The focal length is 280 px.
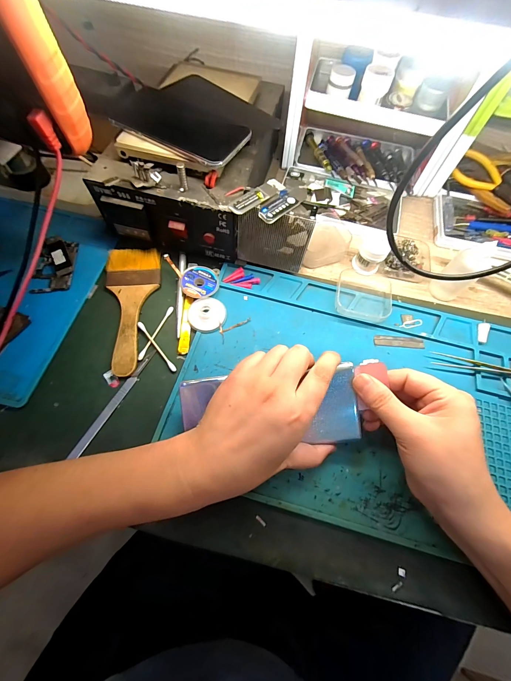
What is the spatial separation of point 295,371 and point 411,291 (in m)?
0.232

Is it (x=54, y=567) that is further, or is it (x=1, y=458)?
(x=54, y=567)

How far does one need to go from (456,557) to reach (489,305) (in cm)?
28.7

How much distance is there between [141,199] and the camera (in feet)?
0.944

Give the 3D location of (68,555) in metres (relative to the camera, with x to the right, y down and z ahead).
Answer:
(-0.518, 0.594, 0.767)

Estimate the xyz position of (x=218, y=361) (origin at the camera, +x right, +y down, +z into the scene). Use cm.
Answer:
(-4.0, 2.3, 29.8)

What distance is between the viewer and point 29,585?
0.706 m

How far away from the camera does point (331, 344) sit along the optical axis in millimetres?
313

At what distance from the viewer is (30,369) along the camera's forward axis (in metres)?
0.284

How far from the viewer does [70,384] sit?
28.2 cm

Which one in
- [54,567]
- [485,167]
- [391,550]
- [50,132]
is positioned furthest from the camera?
[54,567]

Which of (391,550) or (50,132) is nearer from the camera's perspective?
(50,132)

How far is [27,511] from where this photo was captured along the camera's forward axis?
7.12 inches

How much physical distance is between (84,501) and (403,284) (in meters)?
0.399

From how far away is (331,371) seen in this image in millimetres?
235

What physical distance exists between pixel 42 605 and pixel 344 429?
39.04 inches

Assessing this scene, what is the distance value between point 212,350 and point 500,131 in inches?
21.59

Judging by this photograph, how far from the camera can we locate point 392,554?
0.236 meters

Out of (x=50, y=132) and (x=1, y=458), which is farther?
(x=1, y=458)

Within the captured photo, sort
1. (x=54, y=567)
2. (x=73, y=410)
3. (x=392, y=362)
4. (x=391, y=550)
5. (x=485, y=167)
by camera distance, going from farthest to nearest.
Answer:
(x=54, y=567), (x=485, y=167), (x=392, y=362), (x=73, y=410), (x=391, y=550)

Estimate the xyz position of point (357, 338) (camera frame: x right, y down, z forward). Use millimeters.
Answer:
(117, -2, 317)

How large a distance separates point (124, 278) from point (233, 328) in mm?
144

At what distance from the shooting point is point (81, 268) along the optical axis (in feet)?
1.092
